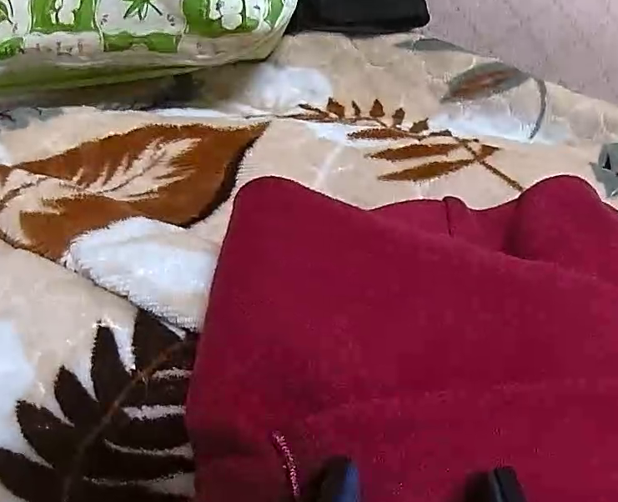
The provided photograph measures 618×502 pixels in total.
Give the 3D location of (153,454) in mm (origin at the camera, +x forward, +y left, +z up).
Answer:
(127, 44, -51)

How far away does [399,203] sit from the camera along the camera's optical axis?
0.741ft

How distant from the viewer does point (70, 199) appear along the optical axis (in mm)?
196

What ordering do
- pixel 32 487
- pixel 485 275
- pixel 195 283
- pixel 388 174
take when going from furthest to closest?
pixel 388 174 > pixel 195 283 > pixel 485 275 > pixel 32 487

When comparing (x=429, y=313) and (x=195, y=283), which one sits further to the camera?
(x=195, y=283)

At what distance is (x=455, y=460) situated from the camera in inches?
4.13

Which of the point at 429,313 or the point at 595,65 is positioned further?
the point at 595,65

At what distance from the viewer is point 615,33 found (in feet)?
1.07

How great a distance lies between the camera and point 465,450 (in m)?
0.11

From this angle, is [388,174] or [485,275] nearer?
[485,275]

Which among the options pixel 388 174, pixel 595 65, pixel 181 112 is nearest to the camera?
pixel 388 174

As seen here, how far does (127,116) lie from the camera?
26.6 centimetres

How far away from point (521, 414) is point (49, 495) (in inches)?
4.90

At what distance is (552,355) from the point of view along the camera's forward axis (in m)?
0.13

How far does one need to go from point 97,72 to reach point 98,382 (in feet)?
0.71

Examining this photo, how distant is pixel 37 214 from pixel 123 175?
5.2cm

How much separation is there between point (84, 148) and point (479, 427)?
228 mm

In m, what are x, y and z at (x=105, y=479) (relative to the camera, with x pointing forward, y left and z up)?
(0.119, 0.056, -0.056)

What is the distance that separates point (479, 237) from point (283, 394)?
0.11 meters

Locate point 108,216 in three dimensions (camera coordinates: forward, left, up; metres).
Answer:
(0.188, 0.077, 0.016)

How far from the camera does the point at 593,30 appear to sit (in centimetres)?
32.9

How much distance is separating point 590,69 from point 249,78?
0.814ft

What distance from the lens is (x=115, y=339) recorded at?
15.4 cm
